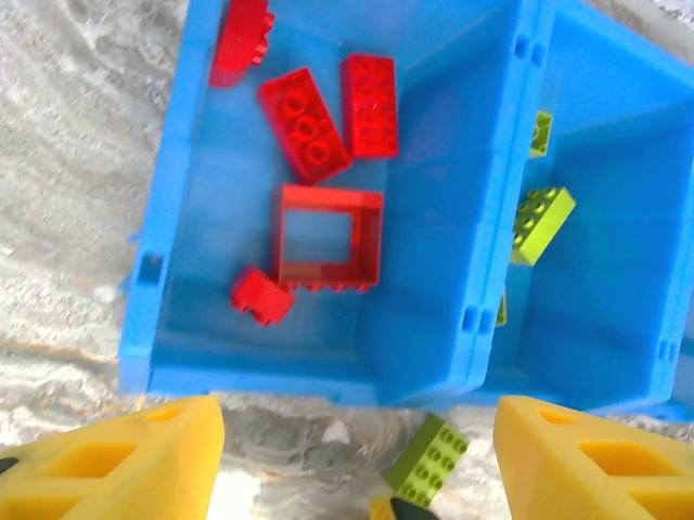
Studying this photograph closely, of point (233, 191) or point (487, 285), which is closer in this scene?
point (487, 285)

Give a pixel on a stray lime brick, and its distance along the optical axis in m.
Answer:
(428,460), 0.314 m

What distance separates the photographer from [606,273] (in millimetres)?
293

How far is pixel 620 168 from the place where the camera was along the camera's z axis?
0.297m

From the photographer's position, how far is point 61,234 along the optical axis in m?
0.233

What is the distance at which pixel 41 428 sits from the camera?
23.6 cm

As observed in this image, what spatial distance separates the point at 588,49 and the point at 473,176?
10.9cm

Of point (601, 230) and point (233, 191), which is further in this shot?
point (601, 230)

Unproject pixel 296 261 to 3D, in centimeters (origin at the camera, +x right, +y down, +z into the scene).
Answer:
(-3.6, 0.1, 27.7)

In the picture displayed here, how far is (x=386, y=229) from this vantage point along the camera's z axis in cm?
28.4

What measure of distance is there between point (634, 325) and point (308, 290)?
212mm

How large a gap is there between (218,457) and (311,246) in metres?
0.196

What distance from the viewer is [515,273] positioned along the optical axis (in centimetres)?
34.9

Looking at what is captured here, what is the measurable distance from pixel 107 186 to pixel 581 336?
0.322m

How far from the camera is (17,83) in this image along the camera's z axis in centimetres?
22.1

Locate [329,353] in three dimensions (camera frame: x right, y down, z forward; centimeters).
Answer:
(-1.6, 6.3, 28.8)

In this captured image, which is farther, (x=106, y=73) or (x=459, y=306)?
(x=106, y=73)

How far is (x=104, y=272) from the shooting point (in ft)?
0.795
